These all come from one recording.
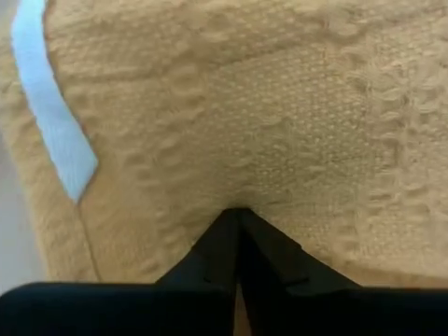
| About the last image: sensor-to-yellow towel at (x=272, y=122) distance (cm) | 10.2 |
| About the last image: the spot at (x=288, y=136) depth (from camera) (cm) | 10.2 |
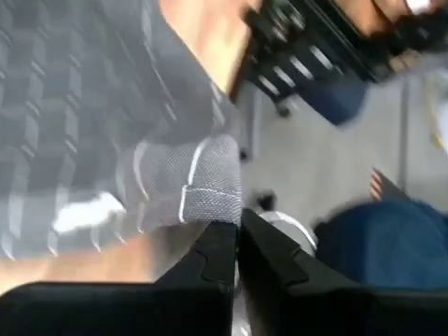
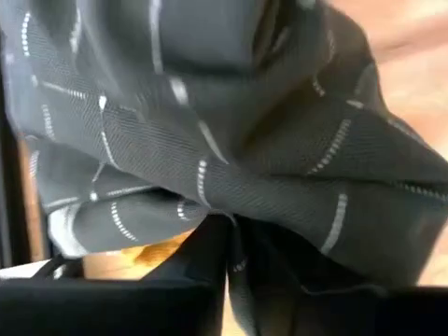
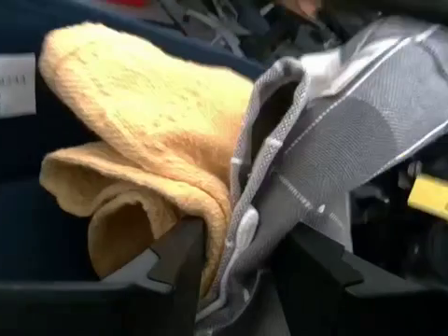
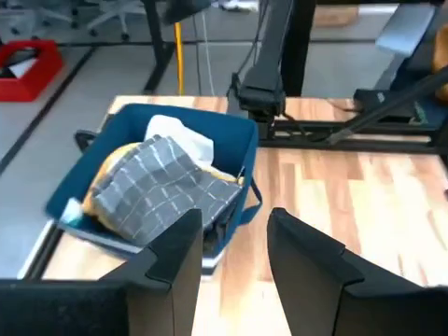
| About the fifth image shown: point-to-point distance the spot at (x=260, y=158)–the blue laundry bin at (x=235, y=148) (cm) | 8.6 |
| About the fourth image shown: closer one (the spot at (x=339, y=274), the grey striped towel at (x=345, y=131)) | spot at (x=339, y=274) |
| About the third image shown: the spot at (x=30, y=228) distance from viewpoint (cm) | 25.1 |
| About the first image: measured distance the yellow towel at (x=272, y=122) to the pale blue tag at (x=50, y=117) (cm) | 7.5 |
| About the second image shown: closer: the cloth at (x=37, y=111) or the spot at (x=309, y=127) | cloth at (x=37, y=111) |
